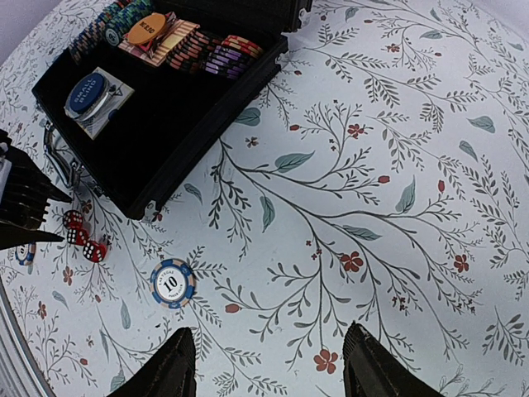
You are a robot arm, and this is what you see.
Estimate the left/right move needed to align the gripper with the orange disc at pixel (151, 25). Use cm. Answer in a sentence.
It's 12.5 centimeters left.
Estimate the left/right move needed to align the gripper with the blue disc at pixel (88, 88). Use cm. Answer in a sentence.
It's 18.7 centimeters left.
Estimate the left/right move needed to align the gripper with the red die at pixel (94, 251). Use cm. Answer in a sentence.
It's 15.3 centimeters left.
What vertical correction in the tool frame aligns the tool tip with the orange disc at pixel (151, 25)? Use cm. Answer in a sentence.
Go 15.0 centimeters up.
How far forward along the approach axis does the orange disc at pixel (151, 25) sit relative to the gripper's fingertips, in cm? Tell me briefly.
Estimated 24.6 centimeters.
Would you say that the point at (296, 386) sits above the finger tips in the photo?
No.
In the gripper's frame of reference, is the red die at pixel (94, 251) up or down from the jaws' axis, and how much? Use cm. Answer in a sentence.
Move 4.8 centimeters down.
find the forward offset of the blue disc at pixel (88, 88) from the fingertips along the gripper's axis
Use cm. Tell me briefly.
Close to 20.5 centimeters.
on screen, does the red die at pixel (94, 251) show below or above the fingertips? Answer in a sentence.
In the frame, the red die at pixel (94, 251) is above the fingertips.
